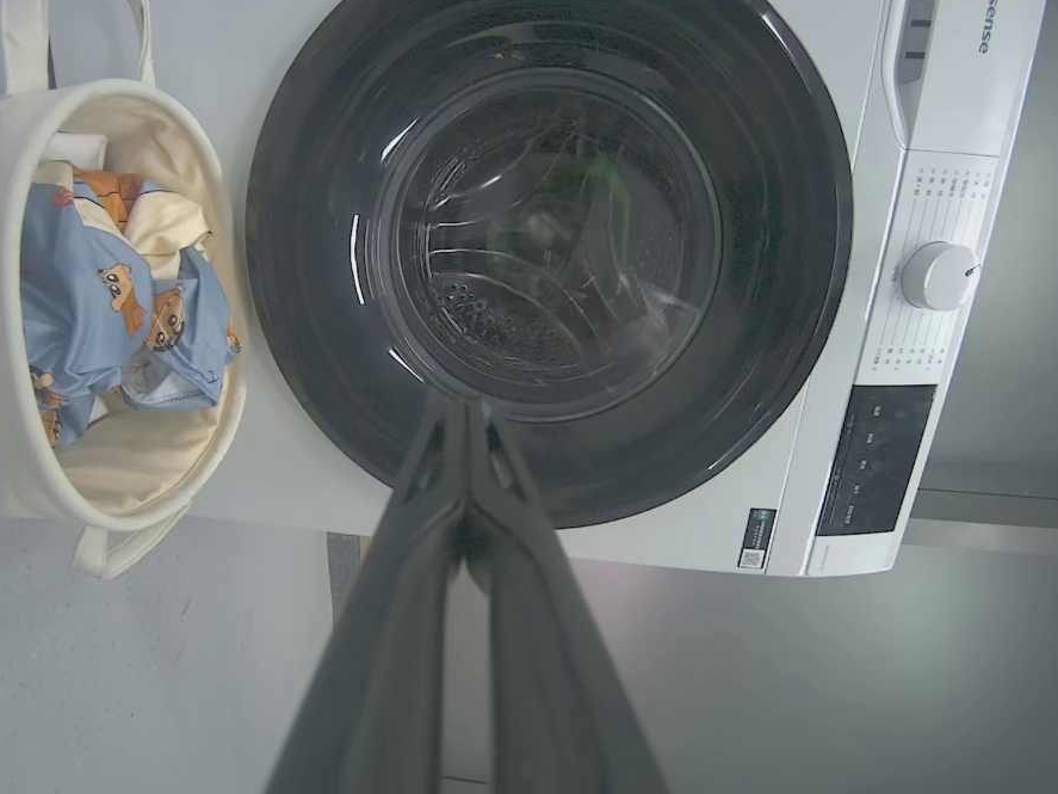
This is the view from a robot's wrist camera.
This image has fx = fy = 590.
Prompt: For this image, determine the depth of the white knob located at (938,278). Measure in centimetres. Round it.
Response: 45 centimetres

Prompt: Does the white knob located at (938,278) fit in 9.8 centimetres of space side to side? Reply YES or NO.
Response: YES

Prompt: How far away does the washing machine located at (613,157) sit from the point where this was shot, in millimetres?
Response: 490 millimetres

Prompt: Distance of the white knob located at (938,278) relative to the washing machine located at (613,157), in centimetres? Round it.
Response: 27 centimetres

